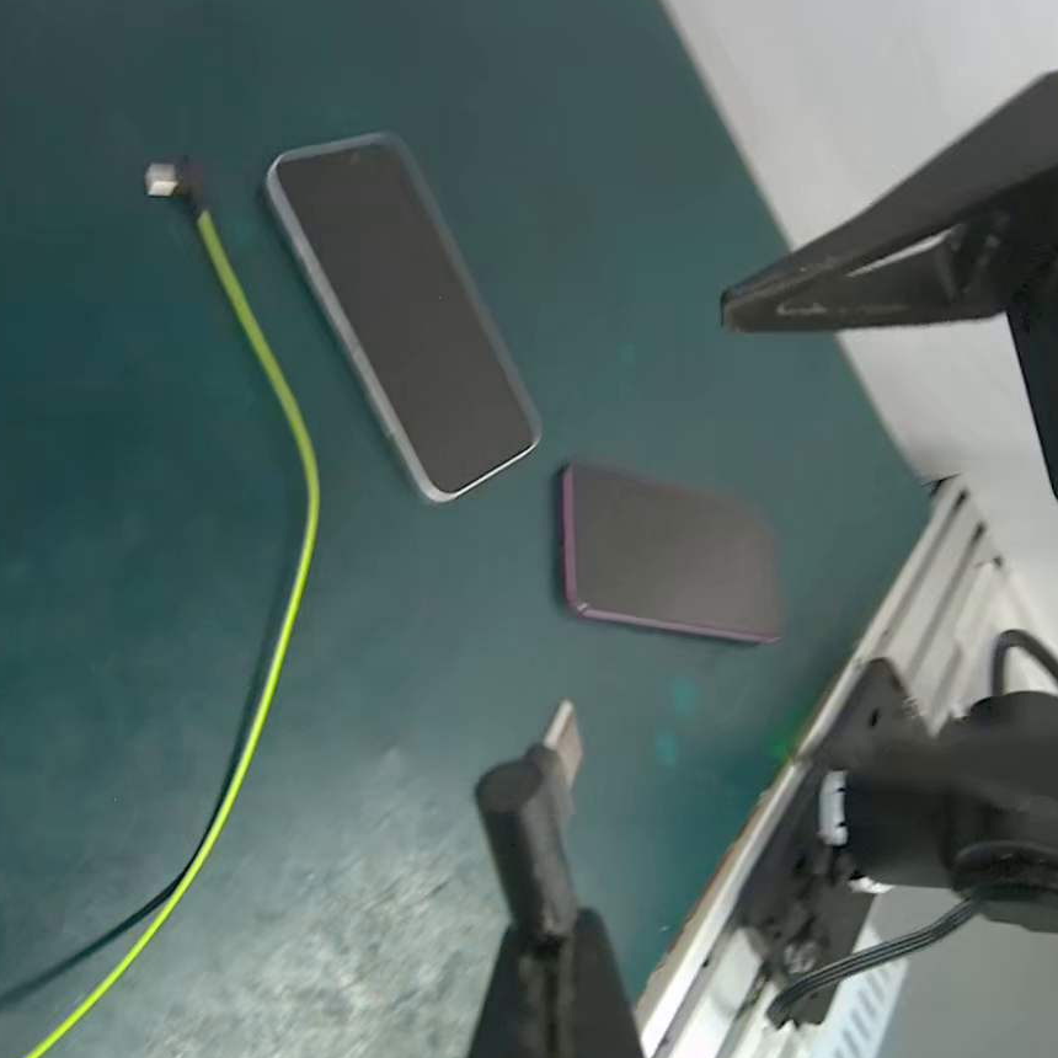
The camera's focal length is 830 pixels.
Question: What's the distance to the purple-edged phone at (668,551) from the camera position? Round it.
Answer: It's about 17 in away.

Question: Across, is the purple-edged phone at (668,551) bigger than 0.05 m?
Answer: yes

